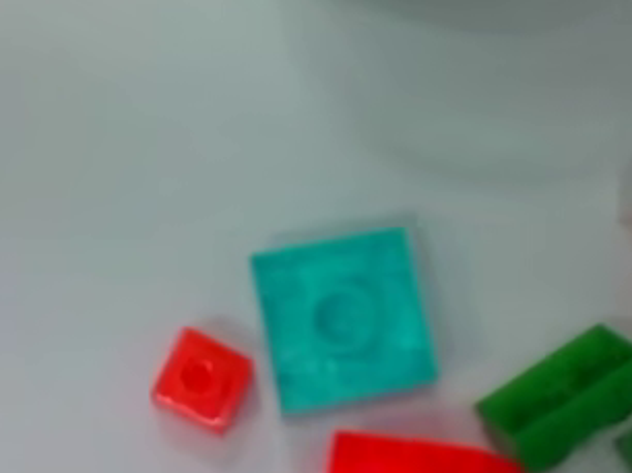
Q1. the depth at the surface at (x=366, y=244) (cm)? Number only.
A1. 25.2

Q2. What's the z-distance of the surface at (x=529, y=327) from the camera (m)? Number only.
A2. 0.257

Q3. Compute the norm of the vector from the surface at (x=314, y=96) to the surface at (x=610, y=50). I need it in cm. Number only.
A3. 6.5

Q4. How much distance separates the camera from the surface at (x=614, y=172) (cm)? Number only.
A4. 26.5

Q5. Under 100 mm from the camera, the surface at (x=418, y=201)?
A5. no

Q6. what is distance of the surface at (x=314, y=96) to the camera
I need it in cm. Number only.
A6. 26.6

